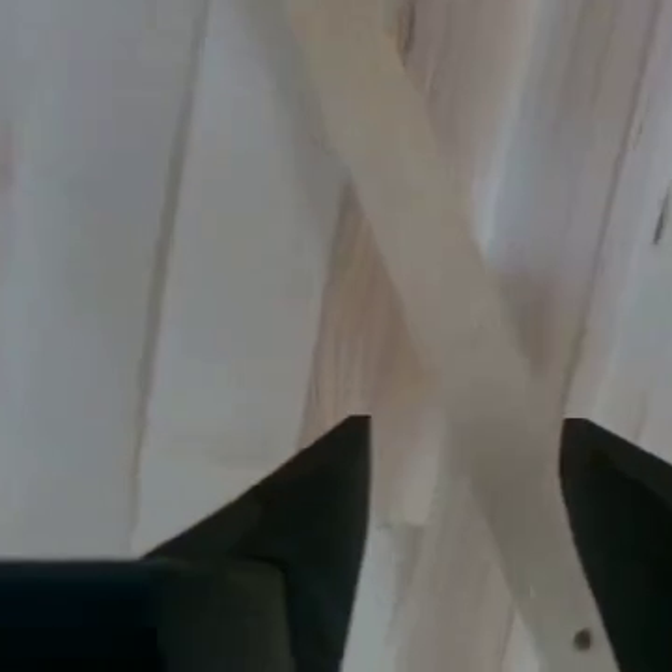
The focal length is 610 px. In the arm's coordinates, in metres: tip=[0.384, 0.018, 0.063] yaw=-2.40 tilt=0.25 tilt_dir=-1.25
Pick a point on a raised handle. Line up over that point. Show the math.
Raised handle: pixel (430, 299)
Spot straight below the gripper: (421, 368)
Gap right in the image ≈ 0.002 m
Gap up in the image ≈ 0.020 m
Image right, in the arm's axes = (cos(yaw), sin(yaw)) = (cos(-2.40), sin(-2.40)) = (-0.737, -0.675)
Image up, in the arm's axes = (-sin(yaw), cos(yaw)) = (0.675, -0.737)
Move = gap right × image right + gap up × image up = 0.002 × (-0.737, -0.675) + 0.020 × (0.675, -0.737) = (0.012, -0.016) m
Target = tip + move = (0.384, 0.018) + (0.012, -0.016) = (0.396, 0.002) m
Length of the move = √(0.012² + (-0.016)²) = 0.02000 m
Lined up before the move (within 0.02 m)? 0.02000 ≥ 0.02, so no
